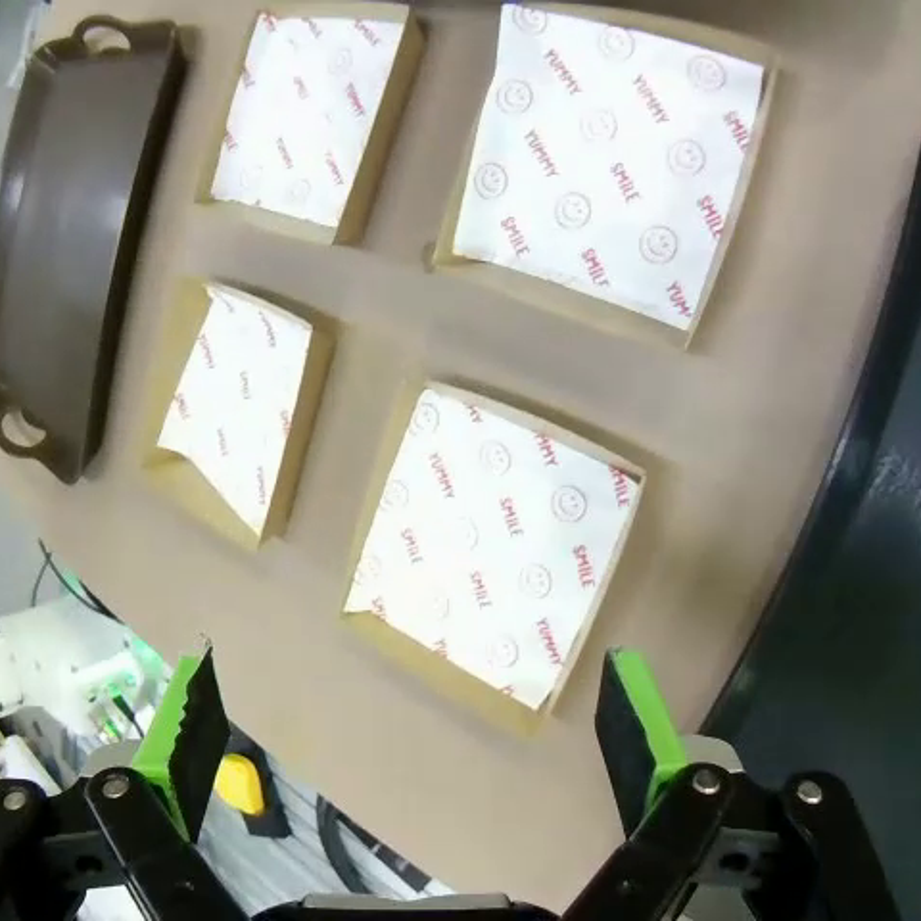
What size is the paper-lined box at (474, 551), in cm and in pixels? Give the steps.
Physical size ≈ 12.9 cm
Opposite edges: (367, 505), (598, 604)
Apparent size = √((598 - 367)² + (604 - 505)²) = 251 px
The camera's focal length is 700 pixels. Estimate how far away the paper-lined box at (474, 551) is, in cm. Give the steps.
Distance = focal length · physical size / apparent size = 700 · 12.9 / 251 = 36.0 cm
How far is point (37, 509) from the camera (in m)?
0.634
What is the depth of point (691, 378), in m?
0.288
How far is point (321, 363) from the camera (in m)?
0.395
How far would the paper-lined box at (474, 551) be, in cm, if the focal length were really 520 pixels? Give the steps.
Distance = focal length · physical size / apparent size = 520 · 12.9 / 251 = 26.7 cm
